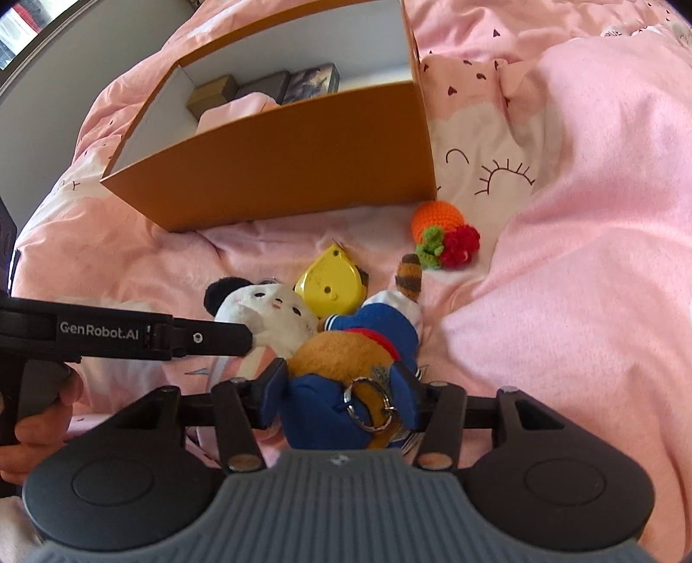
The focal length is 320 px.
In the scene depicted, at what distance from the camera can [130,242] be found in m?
0.32

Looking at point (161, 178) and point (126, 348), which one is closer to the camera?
point (126, 348)

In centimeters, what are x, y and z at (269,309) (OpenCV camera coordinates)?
(-4.5, 1.0, 19.7)

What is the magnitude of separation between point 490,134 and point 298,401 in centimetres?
27.5

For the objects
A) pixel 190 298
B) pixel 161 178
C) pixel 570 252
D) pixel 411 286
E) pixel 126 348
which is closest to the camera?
pixel 126 348

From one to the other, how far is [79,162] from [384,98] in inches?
20.38

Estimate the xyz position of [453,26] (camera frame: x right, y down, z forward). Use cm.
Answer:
(14.1, -33.7, 28.8)

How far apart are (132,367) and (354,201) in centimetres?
23.1

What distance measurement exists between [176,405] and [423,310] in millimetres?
187

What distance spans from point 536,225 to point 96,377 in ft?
1.24

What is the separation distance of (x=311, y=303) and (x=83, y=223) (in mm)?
296

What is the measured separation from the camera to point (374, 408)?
117mm

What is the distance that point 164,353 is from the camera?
121 mm

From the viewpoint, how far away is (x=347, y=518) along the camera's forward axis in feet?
0.14

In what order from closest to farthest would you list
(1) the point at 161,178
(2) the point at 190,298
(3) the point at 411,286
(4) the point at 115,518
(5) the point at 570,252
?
(4) the point at 115,518 < (5) the point at 570,252 < (3) the point at 411,286 < (1) the point at 161,178 < (2) the point at 190,298

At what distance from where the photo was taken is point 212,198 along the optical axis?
26.4 centimetres

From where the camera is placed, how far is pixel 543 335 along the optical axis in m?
0.13

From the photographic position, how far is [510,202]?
0.23 meters

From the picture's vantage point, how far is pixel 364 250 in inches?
10.29

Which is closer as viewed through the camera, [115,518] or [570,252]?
[115,518]

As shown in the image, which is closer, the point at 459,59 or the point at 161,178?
the point at 161,178

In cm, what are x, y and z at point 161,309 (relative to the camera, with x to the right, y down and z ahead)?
(-16.4, 1.6, 26.2)

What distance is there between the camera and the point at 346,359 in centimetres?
12.5
